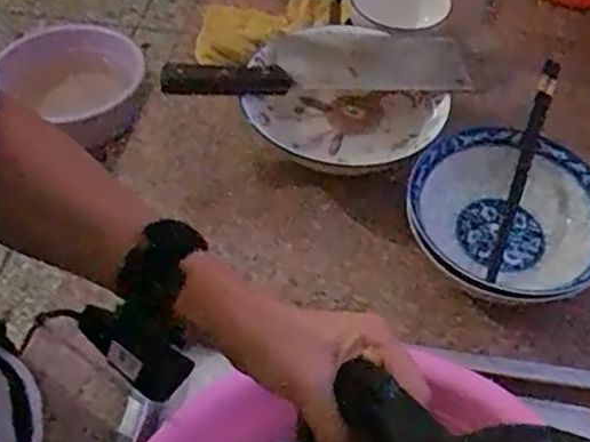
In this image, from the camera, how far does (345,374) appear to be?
348 millimetres

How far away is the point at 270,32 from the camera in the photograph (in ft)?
2.480

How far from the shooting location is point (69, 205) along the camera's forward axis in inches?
16.52

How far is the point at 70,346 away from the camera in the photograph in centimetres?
56.4

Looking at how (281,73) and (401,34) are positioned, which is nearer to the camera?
(281,73)

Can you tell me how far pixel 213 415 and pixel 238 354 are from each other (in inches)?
7.90

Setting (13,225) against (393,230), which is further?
(393,230)

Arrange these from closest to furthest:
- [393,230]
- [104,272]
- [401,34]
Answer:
[104,272], [393,230], [401,34]

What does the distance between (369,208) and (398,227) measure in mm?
34

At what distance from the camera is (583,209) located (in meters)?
0.597

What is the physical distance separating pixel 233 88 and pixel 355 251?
0.623ft

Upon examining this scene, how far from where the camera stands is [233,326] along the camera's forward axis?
0.373 m

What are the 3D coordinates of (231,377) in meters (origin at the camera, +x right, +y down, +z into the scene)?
(-0.050, 0.125, 0.555)

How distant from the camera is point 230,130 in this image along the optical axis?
28.23 inches

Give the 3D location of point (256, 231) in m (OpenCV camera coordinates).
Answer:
(-0.035, 0.009, 0.640)

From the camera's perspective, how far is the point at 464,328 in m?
0.574

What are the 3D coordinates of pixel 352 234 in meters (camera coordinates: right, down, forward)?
(0.054, 0.013, 0.637)

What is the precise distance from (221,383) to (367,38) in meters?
0.380

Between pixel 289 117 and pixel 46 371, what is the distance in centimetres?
32.2

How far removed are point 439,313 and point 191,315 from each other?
10.69 inches

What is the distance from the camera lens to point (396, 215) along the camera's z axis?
0.644m

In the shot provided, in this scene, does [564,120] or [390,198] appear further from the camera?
[564,120]

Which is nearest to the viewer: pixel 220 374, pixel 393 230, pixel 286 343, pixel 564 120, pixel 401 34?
pixel 286 343
